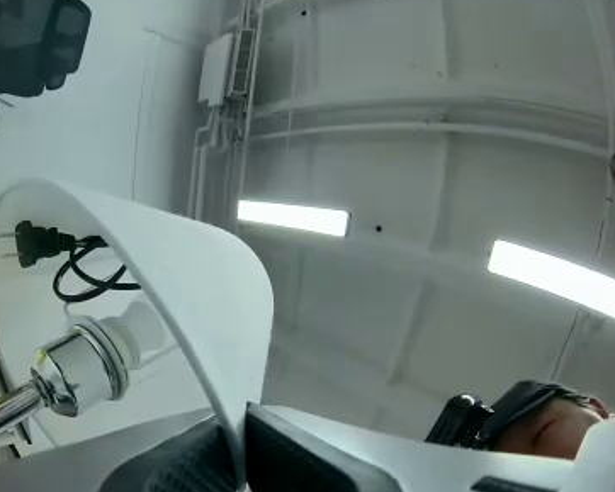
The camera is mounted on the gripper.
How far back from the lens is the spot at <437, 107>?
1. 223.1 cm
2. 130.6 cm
1. 223.1 cm
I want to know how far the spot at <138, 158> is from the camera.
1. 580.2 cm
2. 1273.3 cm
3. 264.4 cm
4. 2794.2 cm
3. 264.4 cm
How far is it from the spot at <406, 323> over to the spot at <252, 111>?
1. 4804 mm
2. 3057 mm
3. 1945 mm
2. 3057 mm
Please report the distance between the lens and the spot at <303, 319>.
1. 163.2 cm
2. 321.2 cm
2. 321.2 cm
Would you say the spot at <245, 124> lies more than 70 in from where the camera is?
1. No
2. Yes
2. Yes
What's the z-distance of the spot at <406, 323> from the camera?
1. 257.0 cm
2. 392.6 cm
1. 257.0 cm
